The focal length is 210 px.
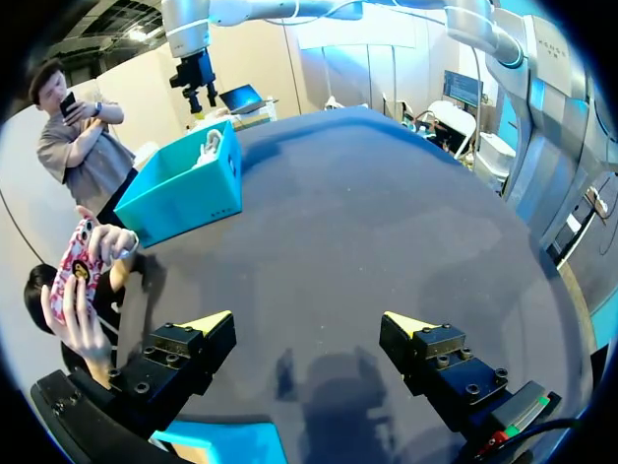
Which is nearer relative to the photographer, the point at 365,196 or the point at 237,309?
the point at 237,309

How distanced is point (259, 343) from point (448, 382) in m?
0.26

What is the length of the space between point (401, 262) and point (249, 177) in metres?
0.45

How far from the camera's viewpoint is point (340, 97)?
1880 mm

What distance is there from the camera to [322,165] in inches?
21.31

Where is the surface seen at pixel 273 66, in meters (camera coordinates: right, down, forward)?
(-0.381, -1.762, 1.677)

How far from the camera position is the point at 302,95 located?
1951 millimetres

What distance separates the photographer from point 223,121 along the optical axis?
597mm

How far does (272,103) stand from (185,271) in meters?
1.55

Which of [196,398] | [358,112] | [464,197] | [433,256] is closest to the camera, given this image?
[196,398]

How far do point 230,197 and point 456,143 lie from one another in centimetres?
138.2

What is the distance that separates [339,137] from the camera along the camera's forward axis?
66.1 centimetres

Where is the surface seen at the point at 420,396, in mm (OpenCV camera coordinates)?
(139, 203, 169)

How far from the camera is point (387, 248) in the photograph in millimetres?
332

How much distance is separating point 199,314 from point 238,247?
147 mm

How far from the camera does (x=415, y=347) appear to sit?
68 millimetres

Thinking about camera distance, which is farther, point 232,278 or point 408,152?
point 408,152

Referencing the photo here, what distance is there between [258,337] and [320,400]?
4.84 inches

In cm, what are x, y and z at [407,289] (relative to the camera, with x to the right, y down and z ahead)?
(14.7, 8.4, 27.7)

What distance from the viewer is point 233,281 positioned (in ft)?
1.08

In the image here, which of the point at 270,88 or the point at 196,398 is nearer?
the point at 196,398

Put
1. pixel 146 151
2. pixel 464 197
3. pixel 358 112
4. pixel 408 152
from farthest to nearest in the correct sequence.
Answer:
pixel 146 151 → pixel 358 112 → pixel 408 152 → pixel 464 197

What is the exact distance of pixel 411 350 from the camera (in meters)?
0.07
